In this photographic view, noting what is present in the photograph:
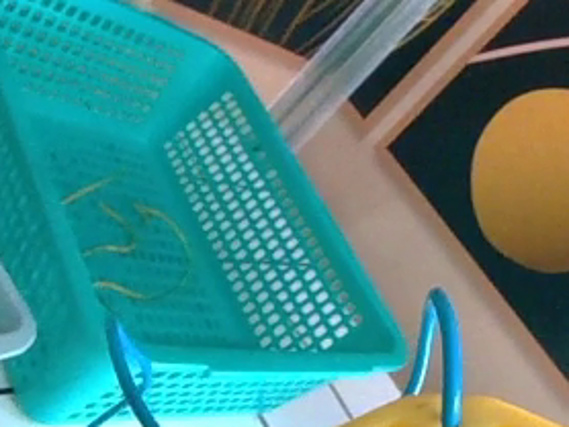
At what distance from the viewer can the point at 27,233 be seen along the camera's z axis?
45.7 centimetres

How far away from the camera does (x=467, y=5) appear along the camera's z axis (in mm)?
812

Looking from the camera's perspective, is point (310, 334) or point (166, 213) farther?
point (166, 213)

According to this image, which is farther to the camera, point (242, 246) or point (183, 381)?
point (242, 246)

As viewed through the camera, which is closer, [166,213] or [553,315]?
[166,213]

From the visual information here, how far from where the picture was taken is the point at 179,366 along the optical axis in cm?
40.4

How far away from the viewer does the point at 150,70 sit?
0.706 meters

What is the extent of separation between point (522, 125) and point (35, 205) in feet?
1.633

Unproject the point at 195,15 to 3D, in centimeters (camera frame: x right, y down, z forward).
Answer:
(-7.9, -18.1, 74.8)

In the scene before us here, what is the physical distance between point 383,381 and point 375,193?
214mm

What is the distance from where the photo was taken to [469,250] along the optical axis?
790mm

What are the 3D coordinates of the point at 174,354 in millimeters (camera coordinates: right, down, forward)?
(-50, 66, 406)

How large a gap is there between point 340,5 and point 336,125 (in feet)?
0.451

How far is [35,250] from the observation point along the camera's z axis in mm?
451

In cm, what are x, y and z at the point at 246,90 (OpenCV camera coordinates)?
(-3.1, -10.6, 70.9)

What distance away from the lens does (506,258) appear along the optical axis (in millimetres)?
767

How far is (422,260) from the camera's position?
0.820m

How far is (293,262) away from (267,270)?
0.078 feet

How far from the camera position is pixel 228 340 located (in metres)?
0.620

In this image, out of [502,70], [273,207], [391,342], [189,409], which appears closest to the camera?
[189,409]

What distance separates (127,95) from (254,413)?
0.292 metres

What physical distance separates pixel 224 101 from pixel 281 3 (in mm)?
138

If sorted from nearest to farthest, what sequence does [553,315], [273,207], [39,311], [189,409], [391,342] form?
1. [39,311]
2. [189,409]
3. [391,342]
4. [273,207]
5. [553,315]
